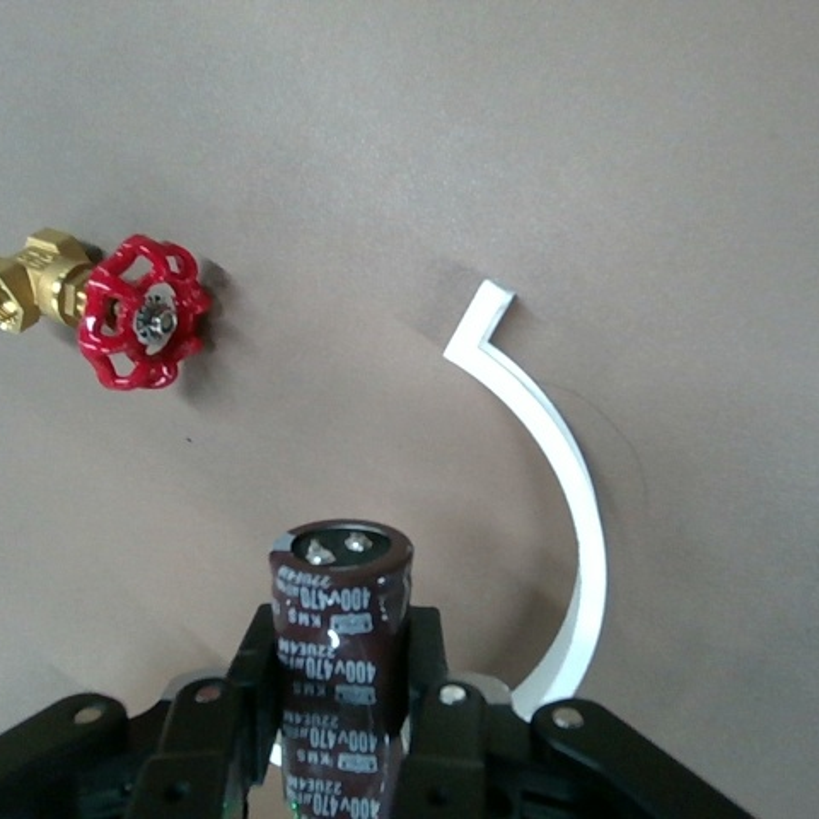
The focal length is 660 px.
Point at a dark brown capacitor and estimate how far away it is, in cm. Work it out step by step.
Pixel: (342, 640)
Edges: (282, 668), (405, 668)
Size in pixels = 405 − 282 = 123 px
Real size ≈ 2.5 cm
Distance from the camera = focal length × real size ÷ size in pixels = 660 × 2.5 ÷ 123 = 13.4 cm
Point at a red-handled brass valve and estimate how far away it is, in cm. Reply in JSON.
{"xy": [142, 313], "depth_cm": 20.7}
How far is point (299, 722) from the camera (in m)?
0.13
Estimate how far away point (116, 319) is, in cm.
20.3
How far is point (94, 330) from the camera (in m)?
0.20
